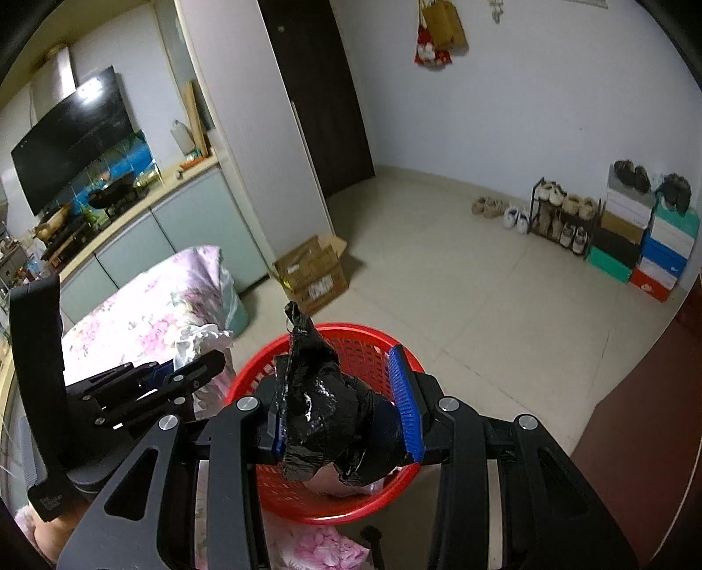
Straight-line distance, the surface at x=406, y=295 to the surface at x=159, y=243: 118 cm.
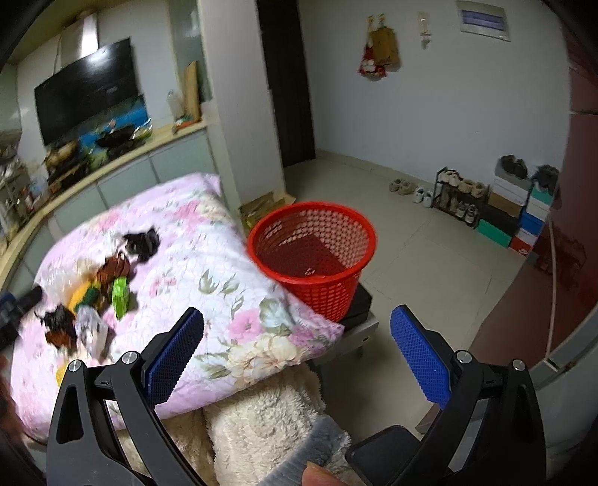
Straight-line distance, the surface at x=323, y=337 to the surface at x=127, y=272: 33 cm.
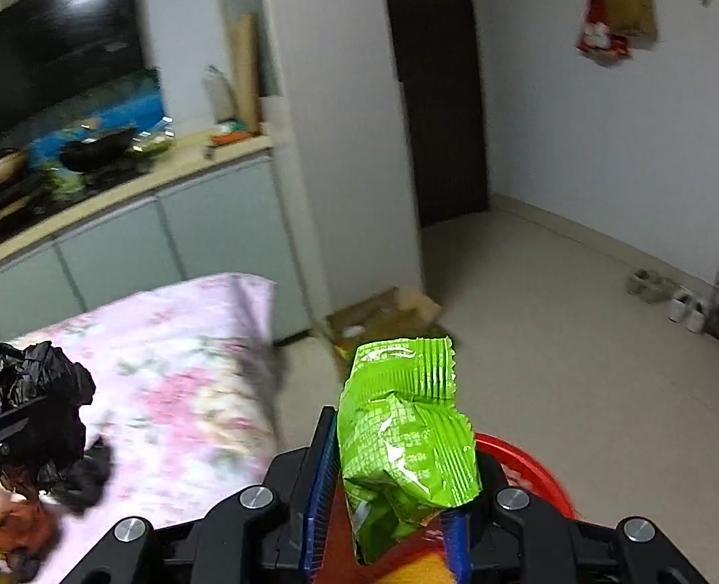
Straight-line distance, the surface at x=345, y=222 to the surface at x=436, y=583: 96 cm.
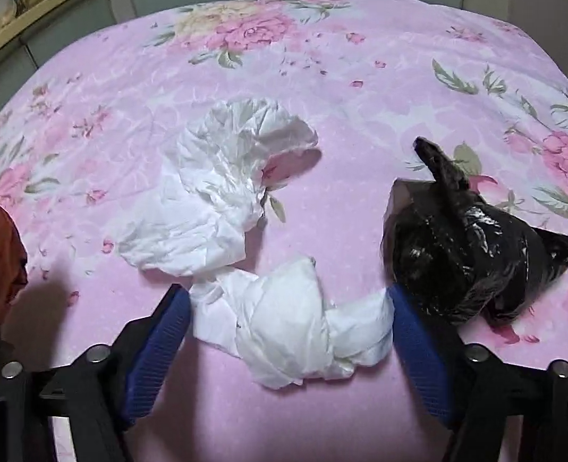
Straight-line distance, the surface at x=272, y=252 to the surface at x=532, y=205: 13 cm.
